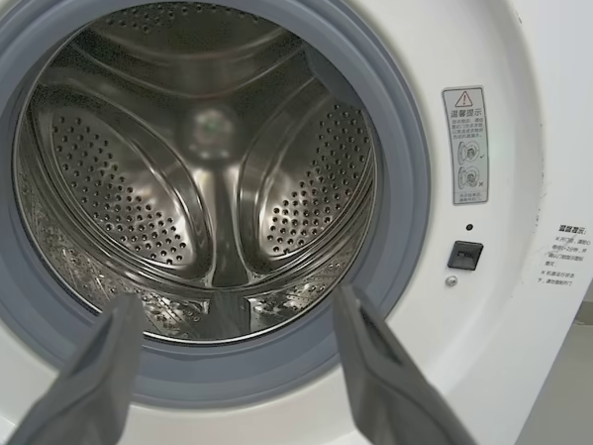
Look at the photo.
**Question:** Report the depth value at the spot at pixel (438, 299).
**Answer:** roughly 35.8 centimeters

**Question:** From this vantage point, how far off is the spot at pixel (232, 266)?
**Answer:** roughly 66.2 centimeters

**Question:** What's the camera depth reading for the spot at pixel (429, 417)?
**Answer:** roughly 7.1 centimeters

